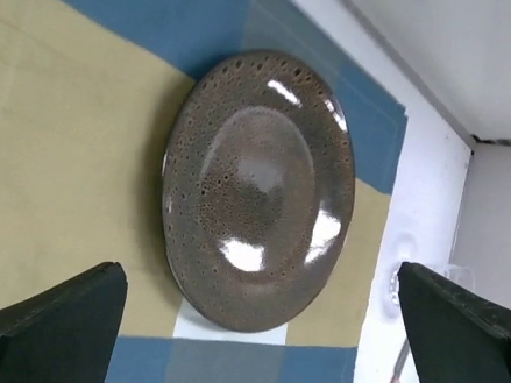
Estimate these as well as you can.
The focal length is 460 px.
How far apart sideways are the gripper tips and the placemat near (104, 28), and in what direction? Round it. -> 4 inches to the left
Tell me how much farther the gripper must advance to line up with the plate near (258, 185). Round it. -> 8 inches
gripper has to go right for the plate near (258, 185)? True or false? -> false
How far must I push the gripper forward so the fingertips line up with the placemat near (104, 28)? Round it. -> 8 inches
